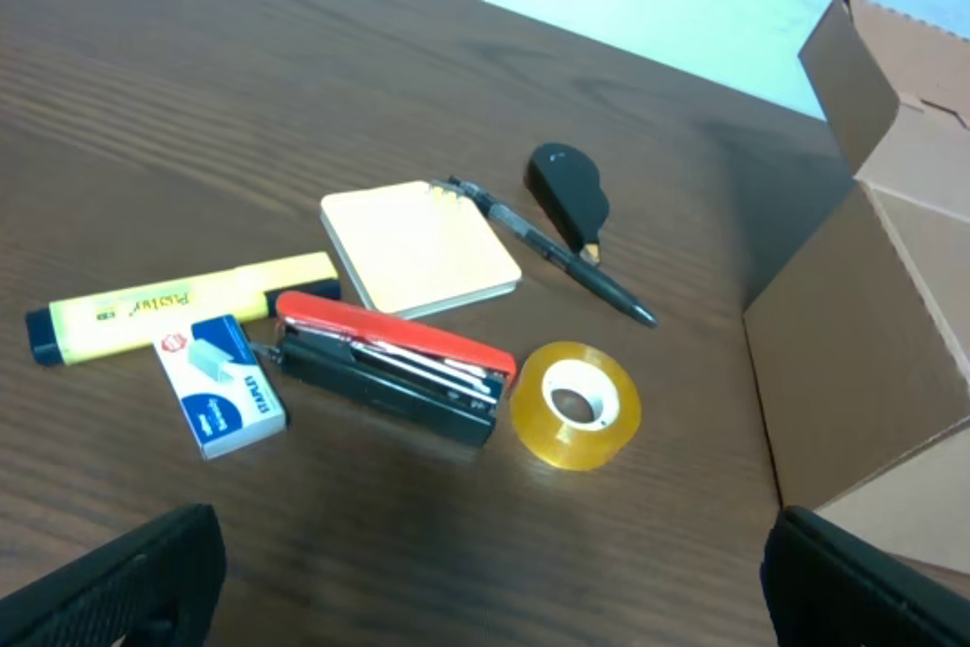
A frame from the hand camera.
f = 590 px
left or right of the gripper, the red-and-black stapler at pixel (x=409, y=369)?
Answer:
Left
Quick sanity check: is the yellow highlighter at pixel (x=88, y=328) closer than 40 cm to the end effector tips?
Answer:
Yes
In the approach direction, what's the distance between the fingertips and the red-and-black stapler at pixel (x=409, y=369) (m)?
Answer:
About 0.139 m
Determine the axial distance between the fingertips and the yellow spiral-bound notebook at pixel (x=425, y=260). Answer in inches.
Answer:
About 8.1 in
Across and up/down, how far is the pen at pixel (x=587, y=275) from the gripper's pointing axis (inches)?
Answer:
2.1 in to the right and 1.8 in down
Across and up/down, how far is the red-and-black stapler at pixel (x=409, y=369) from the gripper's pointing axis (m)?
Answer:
0.032 m to the left and 0.050 m down
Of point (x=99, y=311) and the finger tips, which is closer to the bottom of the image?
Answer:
The finger tips
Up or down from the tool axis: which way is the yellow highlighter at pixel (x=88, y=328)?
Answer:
Down
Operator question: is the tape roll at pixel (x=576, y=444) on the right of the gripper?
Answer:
Yes
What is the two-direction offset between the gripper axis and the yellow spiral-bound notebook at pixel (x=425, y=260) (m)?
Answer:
0.031 m to the left and 0.027 m down
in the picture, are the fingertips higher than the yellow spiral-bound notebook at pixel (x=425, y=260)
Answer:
No
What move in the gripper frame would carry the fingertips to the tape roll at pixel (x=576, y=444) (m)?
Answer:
0.036 m to the right, 0.078 m down and 0.127 m forward
